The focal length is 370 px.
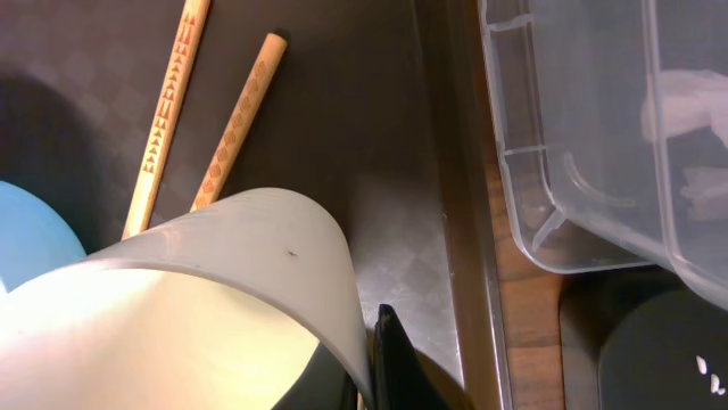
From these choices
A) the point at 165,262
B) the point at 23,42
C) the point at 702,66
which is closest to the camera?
the point at 165,262

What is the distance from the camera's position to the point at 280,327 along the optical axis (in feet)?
0.422

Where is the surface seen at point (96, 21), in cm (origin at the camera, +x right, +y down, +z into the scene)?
(-10.7, -7.3, 14.7)

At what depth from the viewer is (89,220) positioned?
157 millimetres

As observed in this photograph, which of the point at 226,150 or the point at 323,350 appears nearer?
the point at 323,350

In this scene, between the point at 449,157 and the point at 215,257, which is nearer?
the point at 215,257

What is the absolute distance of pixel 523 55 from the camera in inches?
5.30

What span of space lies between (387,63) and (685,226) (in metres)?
0.120

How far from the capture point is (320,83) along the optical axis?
14.3cm

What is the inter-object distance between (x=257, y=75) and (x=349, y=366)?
11.8 cm

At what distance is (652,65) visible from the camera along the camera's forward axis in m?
0.124

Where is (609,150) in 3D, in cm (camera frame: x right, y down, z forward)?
(9.0, -1.9, 13.3)

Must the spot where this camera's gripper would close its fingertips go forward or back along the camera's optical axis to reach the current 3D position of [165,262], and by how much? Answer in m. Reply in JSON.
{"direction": "back", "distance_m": 0.030}

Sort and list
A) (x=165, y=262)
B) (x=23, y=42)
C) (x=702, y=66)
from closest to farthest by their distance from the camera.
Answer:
1. (x=165, y=262)
2. (x=702, y=66)
3. (x=23, y=42)

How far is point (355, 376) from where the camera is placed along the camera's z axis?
6.2cm

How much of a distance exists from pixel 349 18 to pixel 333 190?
66 mm

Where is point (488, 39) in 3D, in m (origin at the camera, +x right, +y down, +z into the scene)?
(0.047, -0.060, 0.135)

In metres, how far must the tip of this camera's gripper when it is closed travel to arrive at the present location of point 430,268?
0.060

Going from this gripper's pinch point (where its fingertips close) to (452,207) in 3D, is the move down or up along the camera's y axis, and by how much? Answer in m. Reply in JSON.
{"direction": "up", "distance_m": 0.033}

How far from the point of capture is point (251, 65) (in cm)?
14.4

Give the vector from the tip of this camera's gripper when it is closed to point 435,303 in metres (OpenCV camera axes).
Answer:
(0.030, 0.005, 0.053)

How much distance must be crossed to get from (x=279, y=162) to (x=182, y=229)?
7.0cm

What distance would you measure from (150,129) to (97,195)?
3.8 centimetres

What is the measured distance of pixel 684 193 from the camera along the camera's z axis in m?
0.126

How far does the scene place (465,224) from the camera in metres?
0.144

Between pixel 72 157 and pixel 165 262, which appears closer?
pixel 165 262

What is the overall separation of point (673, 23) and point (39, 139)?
24.4 centimetres
